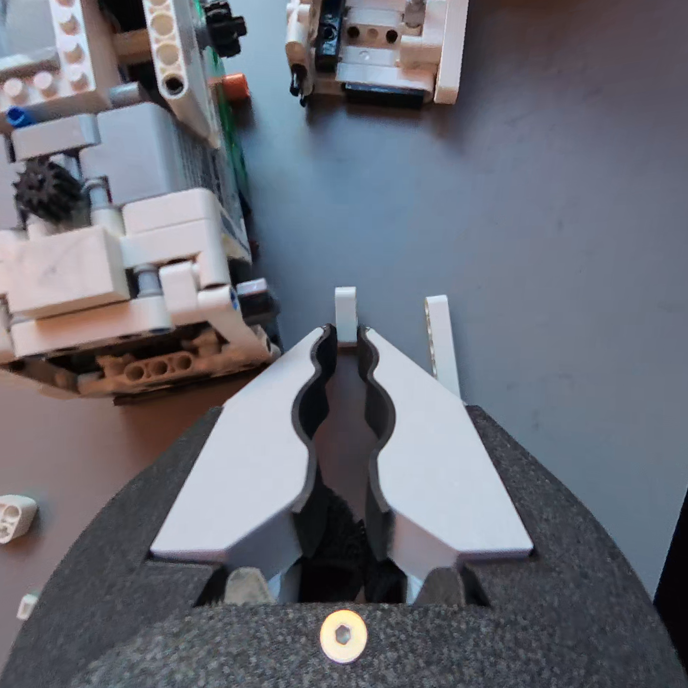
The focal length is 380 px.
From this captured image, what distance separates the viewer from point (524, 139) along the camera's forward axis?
0.164 meters

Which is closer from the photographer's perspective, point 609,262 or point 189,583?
point 189,583

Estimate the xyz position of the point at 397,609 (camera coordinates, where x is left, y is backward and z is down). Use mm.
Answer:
(-8, -49, 37)

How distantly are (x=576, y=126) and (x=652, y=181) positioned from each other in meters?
0.039

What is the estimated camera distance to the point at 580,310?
0.503ft

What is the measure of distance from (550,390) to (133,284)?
0.490ft

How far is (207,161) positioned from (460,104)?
113 mm

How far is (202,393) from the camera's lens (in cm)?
15.5

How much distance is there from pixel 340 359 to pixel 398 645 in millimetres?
114

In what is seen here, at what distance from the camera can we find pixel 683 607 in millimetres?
143

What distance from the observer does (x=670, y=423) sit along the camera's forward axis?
145mm

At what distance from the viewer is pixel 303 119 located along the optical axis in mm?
169

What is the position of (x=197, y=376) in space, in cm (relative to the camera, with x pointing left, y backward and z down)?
(5.2, -13.5, 1.3)

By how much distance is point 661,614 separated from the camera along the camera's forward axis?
14.6 cm

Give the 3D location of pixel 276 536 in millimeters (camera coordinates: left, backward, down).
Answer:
(12, -65, 35)

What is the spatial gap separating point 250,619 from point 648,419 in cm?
16.6

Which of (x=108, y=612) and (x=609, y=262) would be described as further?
(x=609, y=262)

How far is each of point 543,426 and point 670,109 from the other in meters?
0.142

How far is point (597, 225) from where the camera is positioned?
0.158 meters

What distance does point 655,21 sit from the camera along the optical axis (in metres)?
0.168
